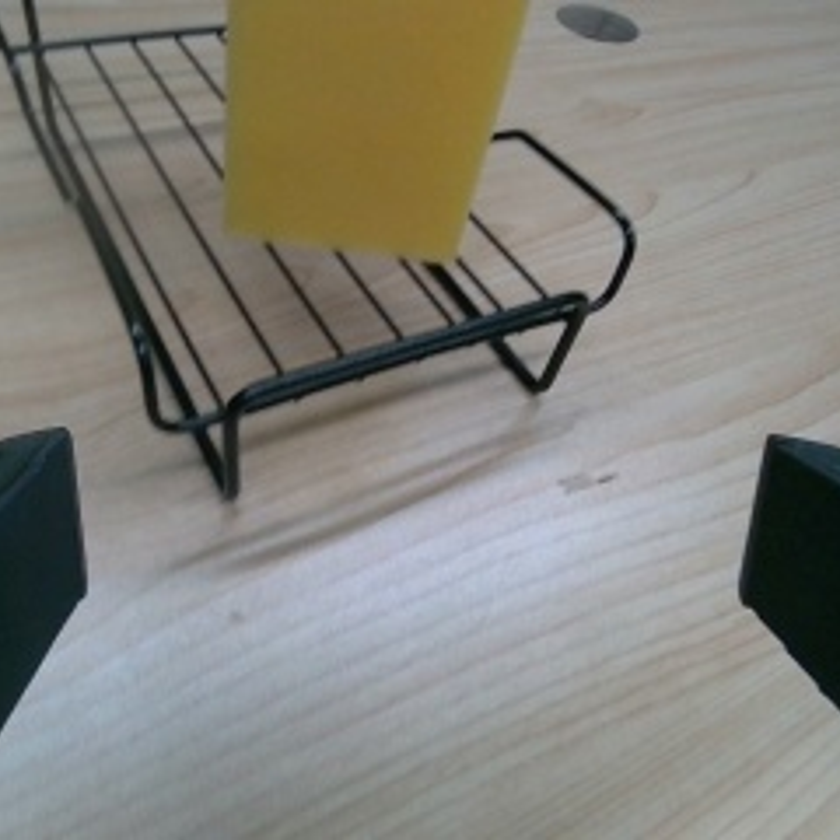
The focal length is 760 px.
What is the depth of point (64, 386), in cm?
22.5
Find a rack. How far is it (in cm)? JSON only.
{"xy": [267, 323], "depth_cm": 25.2}
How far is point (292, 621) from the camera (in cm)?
18.8
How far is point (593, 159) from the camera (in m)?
0.345
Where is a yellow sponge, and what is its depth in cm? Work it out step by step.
Location: (365, 78)
Opposite edges: (229, 125), (492, 131)
Size in the image = √((492 - 229)² + (131 - 125)²) = 263 px
Real size ≈ 6.7 cm
Distance = focal length × real size / size in the image = 760 × 6.7 / 263 = 19.4 cm
